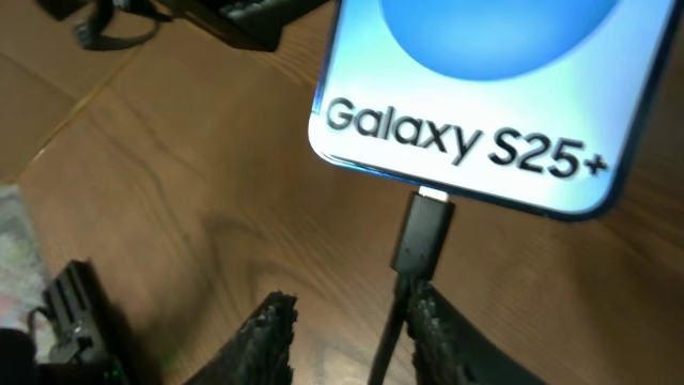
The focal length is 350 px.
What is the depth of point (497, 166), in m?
0.078
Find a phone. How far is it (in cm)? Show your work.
Position in the image: (483, 99)
Endpoints: (331, 40), (644, 116)
Size in the image = sqrt((644 - 331)**2 + (116 - 40)**2) = 322 px
Actual size ~ 7.0 cm
Distance from the camera = focal length * actual size / size in the image = 350 * 7.0 / 322 = 7.6 cm
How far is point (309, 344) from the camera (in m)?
0.319
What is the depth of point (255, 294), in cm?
36.3
